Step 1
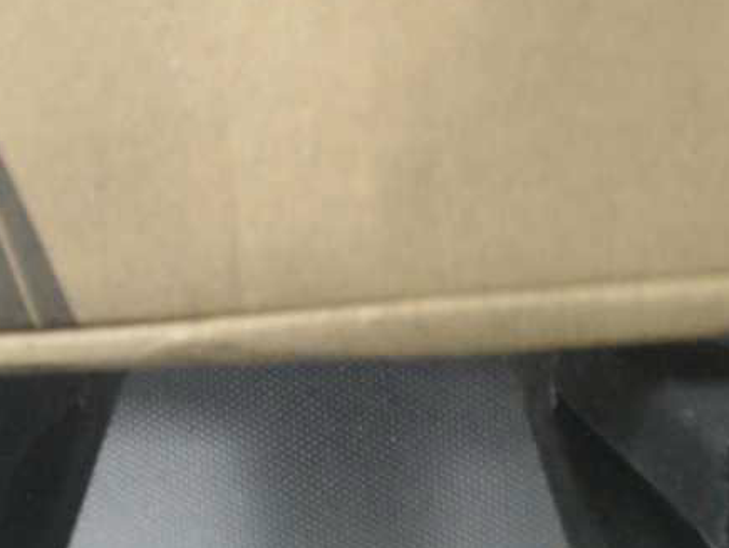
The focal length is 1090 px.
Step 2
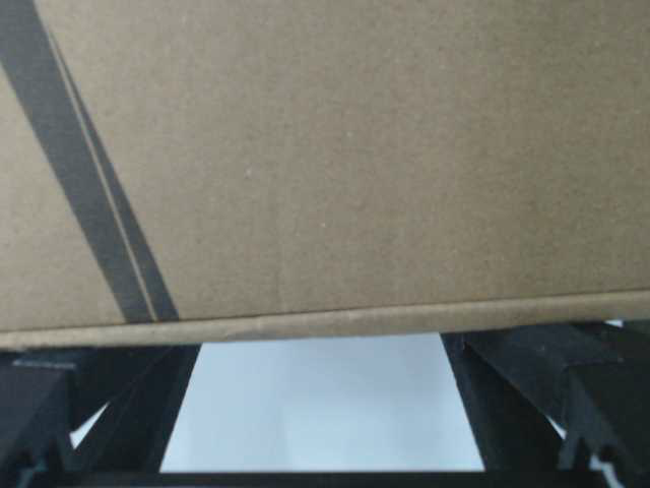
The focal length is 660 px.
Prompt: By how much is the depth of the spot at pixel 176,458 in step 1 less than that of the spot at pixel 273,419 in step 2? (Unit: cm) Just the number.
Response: 8.9

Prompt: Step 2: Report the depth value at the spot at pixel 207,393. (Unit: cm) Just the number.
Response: 26.8

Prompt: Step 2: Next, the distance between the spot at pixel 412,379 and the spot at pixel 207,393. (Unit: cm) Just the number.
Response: 8.7

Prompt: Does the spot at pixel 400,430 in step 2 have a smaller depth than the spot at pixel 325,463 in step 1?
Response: No.

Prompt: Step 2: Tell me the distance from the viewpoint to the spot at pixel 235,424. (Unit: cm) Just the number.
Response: 27.3

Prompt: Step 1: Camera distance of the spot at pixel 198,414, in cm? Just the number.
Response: 18.5

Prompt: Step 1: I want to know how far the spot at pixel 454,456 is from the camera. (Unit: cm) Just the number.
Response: 18.5

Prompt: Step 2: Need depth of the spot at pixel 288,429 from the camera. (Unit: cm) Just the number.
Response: 27.7

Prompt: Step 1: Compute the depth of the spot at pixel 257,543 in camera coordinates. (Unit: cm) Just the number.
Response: 18.6

